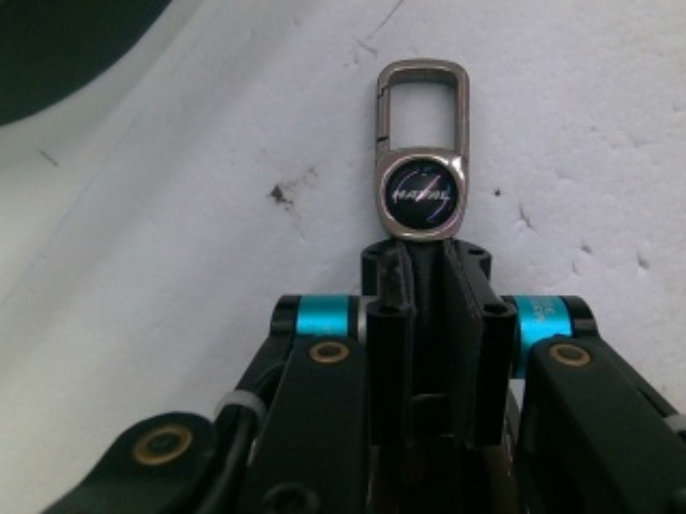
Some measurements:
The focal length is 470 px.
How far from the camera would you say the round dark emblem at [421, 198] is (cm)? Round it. 9
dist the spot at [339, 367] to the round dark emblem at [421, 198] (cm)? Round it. 4
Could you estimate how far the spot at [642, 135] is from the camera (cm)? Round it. 11
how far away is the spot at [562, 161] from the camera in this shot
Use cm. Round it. 11
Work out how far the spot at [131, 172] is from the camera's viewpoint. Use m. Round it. 0.12
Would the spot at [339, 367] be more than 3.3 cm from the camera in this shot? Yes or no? yes
